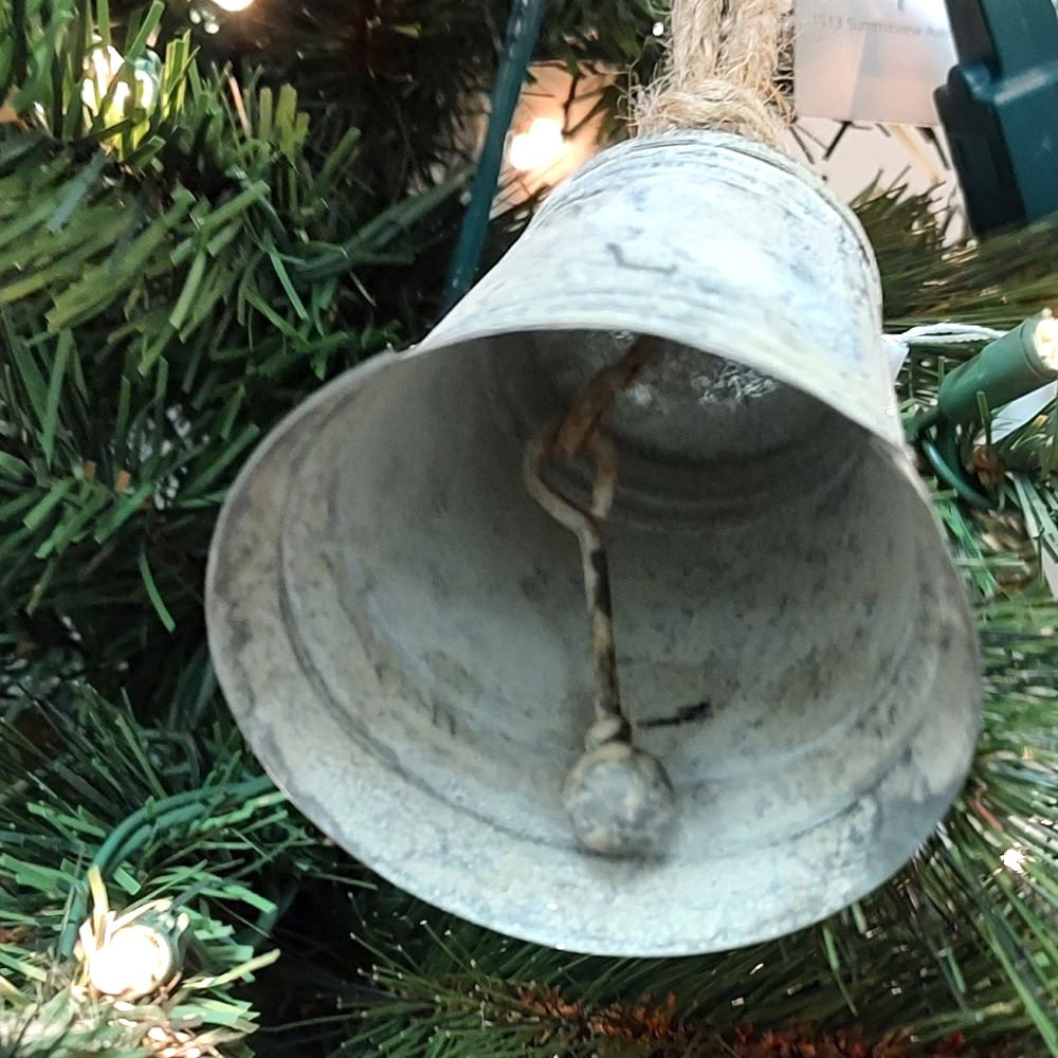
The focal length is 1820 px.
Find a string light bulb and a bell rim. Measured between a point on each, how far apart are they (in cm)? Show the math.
String light bulb: at (132, 950), depth ≈ 19.8 cm
Bell rim: at (390, 797), depth ≈ 20.6 cm
Offset across the image ≈ 3.1 cm
Depth offset = 20.6 − 19.8 = 0.8 cm
Straight-line distance = √(offset across the image² + depth offset²) = √(3.1² + 0.8²) = 3.2 cm
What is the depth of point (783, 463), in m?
0.242
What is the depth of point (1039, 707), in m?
0.210
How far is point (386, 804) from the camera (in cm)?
20.5
